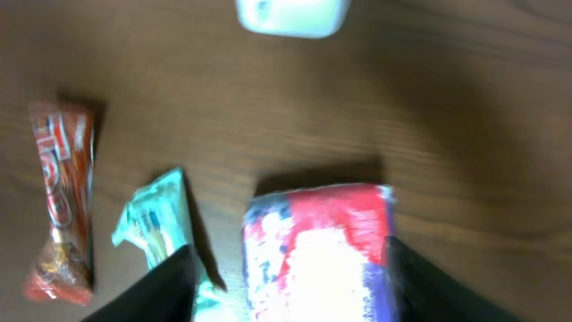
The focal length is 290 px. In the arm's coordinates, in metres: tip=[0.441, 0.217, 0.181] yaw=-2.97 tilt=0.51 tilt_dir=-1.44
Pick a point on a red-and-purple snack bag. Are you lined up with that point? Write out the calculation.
Red-and-purple snack bag: pixel (316, 231)
Going straight down, the gripper lands at: (280, 220)
Offset right in the image ≈ 0.027 m
Offset up in the image ≈ -0.009 m
Image right, in the arm's axes = (cos(yaw), sin(yaw)) = (cos(-2.97), sin(-2.97)) = (-0.985, -0.171)
Image up, in the arm's axes = (-sin(yaw), cos(yaw)) = (0.171, -0.985)
Move = offset right · image right + offset up · image up = 0.027 · (-0.985, -0.171) + (-0.009) · (0.171, -0.985) = (-0.028, 0.004) m
New position = tip + move = (0.441, 0.217) + (-0.028, 0.004) = (0.413, 0.221) m
Length of the move = √((-0.028)² + 0.004²) = 0.028 m
Lined up (within 0.02 m)? 0.028 ≥ 0.02, so no
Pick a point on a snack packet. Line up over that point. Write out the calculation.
Snack packet: pixel (63, 121)
Going straight down, the gripper lands at: (280, 220)
Offset right in the image ≈ -0.190 m
Offset up in the image ≈ 0.081 m
Image right, in the arm's axes = (cos(yaw), sin(yaw)) = (cos(-2.97), sin(-2.97)) = (-0.985, -0.171)
Image up, in the arm's axes = (-sin(yaw), cos(yaw)) = (0.171, -0.985)
Move = offset right · image right + offset up · image up = -0.190 · (-0.985, -0.171) + 0.081 · (0.171, -0.985) = (0.201, -0.047) m
New position = tip + move = (0.441, 0.217) + (0.201, -0.047) = (0.642, 0.170) m
Length of the move = √(0.201² + (-0.047)²) = 0.206 m
Lined up before the move (within 0.02 m)? 0.206 ≥ 0.02, so no
